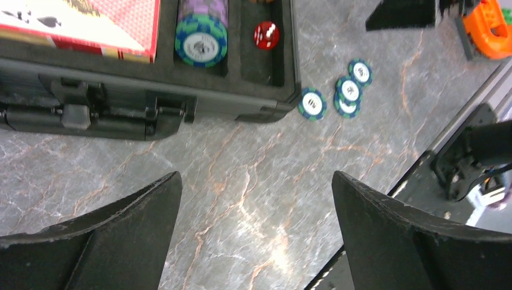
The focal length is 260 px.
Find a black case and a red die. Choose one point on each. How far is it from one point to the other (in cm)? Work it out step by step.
Black case: at (73, 93), depth ≈ 16.0 cm
Red die: at (265, 31), depth ≈ 23.8 cm
Gap across the image ≈ 14.0 cm
Depth gap = 23.8 - 16.0 = 7.8 cm
Total distance = sqrt(gap across the image^2 + depth gap^2) = sqrt(14.0^2 + 7.8^2) = 16.0 cm
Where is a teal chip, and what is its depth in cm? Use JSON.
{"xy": [313, 104], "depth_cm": 30.6}
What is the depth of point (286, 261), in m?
0.261
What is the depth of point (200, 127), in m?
0.253
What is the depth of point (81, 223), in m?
0.078
